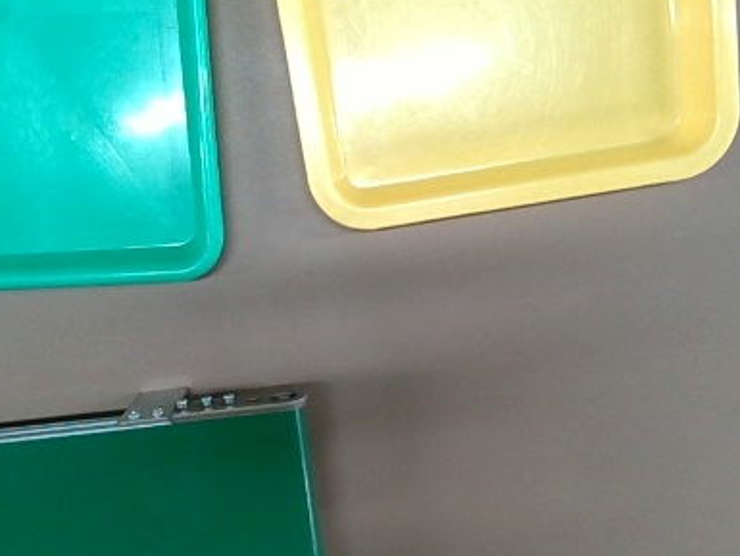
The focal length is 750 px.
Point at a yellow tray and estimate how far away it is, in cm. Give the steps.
Position in the image: (512, 37)
Endpoints: (287, 48), (734, 28)
Apparent size = √((734 - 287)² + (48 - 28)²) = 447 px
Real size ≈ 26.8 cm
Depth = focal length · real size / apparent size = 750 · 26.8 / 447 = 45.0 cm
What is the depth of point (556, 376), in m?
0.513
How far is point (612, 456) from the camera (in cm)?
52.5
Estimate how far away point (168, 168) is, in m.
0.487
